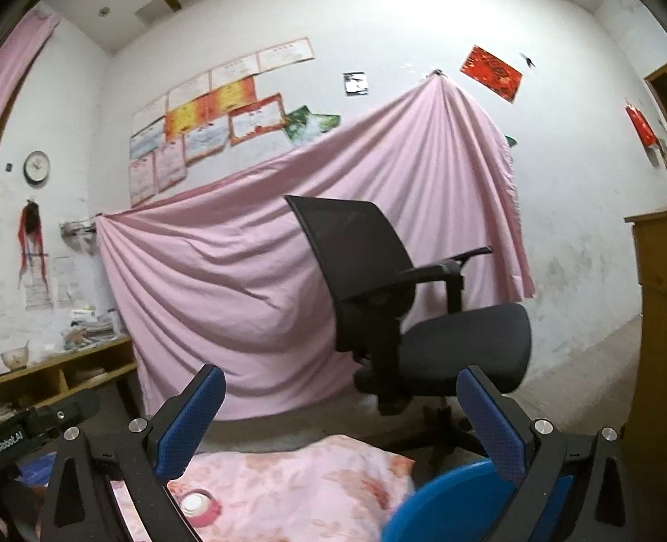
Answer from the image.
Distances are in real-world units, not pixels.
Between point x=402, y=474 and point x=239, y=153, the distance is 126.7 centimeters.
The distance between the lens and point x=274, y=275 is 103.8 centimeters.
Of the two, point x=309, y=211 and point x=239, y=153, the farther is point x=239, y=153.
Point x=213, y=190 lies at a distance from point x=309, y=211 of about 56.6 centimeters.
